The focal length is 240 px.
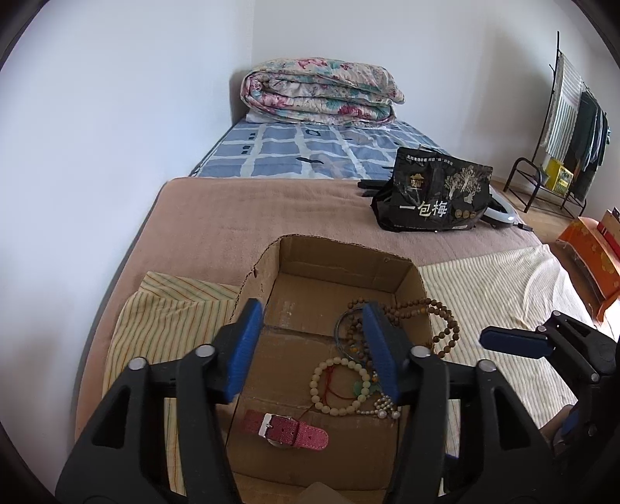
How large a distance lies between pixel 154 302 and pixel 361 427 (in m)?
0.267

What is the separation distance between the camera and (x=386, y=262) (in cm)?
26.4

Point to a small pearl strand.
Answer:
(378, 411)

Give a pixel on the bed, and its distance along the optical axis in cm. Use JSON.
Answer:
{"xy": [240, 209], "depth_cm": 40.6}

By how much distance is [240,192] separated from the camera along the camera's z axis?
44.4 cm

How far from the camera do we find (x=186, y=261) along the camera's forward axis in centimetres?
30.3

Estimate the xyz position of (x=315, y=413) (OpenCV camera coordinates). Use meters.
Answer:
(0.004, 0.153, 0.177)

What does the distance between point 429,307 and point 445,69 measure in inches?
69.63

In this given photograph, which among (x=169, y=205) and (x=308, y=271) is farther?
(x=169, y=205)

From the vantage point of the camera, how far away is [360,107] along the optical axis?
3.118 feet

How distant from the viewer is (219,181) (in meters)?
0.465

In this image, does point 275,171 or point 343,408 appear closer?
point 343,408

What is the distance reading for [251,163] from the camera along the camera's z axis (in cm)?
60.3

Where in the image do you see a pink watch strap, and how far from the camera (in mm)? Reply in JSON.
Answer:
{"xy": [287, 428], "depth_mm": 122}

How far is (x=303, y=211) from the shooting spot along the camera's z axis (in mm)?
422

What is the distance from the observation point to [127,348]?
0.189 m

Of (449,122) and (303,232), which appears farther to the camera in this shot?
(449,122)

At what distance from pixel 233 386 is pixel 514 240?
0.636 meters

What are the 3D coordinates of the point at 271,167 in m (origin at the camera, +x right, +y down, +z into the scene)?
(-0.097, -0.192, 0.573)

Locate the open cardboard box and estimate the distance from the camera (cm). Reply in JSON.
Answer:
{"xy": [341, 256], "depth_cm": 27.2}

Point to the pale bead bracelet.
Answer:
[341,386]

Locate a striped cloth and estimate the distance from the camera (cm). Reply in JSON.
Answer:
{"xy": [163, 310], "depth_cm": 23.7}

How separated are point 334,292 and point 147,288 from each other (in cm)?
24.0
